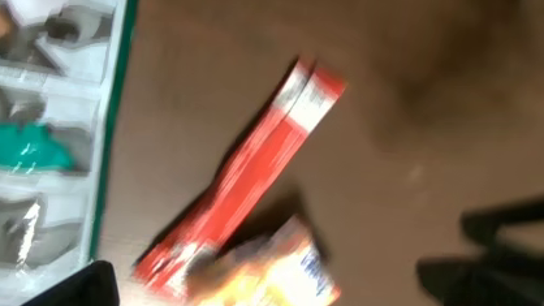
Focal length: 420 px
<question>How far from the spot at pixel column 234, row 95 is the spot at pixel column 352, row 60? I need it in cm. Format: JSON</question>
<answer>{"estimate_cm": 7.4}</answer>
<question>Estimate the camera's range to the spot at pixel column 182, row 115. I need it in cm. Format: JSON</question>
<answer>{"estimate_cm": 23.2}</answer>
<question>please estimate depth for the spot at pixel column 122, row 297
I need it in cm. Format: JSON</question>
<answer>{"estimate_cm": 24.0}</answer>
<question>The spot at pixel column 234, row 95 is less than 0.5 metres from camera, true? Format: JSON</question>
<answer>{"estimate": true}</answer>
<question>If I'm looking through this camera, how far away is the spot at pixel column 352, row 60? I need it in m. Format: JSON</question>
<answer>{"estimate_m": 0.251}</answer>
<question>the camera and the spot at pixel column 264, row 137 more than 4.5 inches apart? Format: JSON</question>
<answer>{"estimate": true}</answer>
